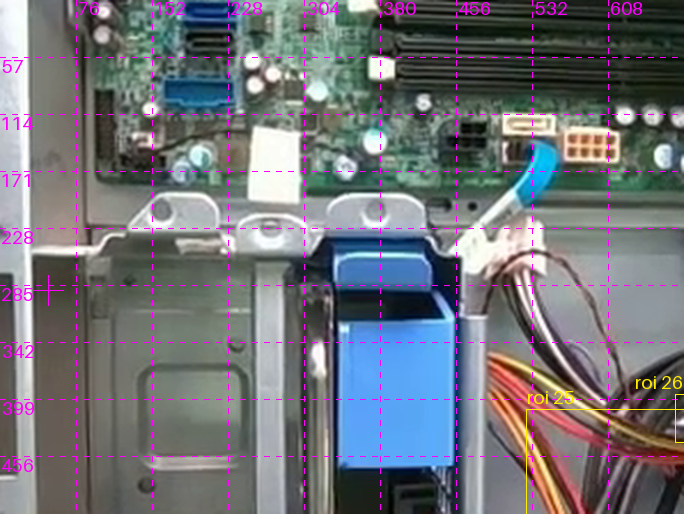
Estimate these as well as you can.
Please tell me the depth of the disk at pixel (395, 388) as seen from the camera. 6.2in
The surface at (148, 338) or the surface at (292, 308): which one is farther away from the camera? the surface at (148, 338)
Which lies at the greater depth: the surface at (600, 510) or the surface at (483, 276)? the surface at (483, 276)
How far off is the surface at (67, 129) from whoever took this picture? 10.7in
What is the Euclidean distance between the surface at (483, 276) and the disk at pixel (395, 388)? 6.0in
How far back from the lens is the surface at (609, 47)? 11.7in
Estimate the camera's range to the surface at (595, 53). 11.6in
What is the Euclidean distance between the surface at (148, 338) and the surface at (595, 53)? 6.9in
